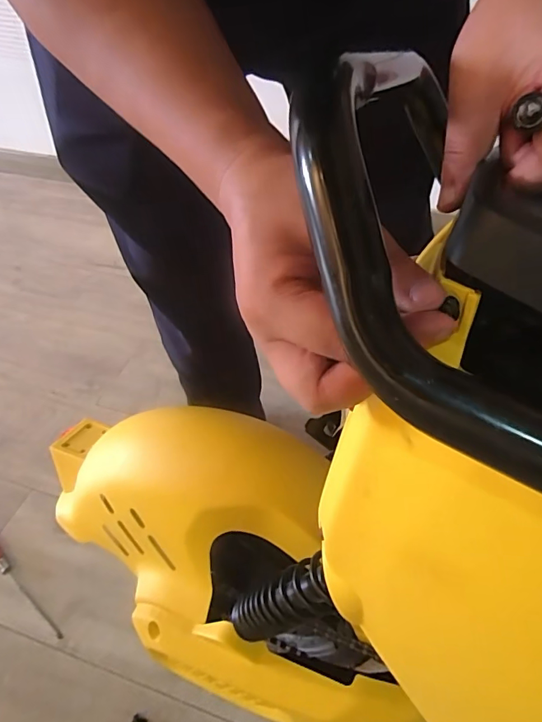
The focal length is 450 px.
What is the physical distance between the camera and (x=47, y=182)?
157.0 centimetres

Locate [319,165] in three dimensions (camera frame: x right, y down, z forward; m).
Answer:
(0.017, -0.067, 0.153)

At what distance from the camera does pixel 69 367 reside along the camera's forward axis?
1048 millimetres

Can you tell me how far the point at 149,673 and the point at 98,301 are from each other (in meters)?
0.889

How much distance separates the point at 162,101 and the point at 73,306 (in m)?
1.094

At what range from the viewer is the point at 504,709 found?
0.246 metres

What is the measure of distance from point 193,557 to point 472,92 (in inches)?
16.62

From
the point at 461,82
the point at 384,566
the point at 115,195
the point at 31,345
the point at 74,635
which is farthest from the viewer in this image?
the point at 31,345

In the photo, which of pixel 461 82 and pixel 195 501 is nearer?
pixel 461 82

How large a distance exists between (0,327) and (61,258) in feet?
0.997

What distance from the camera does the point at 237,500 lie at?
39.7cm

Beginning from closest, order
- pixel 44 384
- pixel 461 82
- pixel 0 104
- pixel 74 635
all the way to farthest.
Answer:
1. pixel 461 82
2. pixel 74 635
3. pixel 44 384
4. pixel 0 104

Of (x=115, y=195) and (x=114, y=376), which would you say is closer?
(x=115, y=195)

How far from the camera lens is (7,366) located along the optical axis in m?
1.064

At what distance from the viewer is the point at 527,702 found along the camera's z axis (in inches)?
9.09

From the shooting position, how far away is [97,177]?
430mm

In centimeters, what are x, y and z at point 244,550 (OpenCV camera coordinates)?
(-2.7, 20.5, 48.4)

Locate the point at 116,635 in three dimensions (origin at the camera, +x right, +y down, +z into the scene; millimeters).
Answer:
(-228, 410, 681)

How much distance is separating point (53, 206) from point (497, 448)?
5.530 feet

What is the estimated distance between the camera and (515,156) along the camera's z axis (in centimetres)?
20.6

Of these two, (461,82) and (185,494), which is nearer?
(461,82)

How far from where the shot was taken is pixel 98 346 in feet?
3.608

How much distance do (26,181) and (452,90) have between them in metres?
1.739
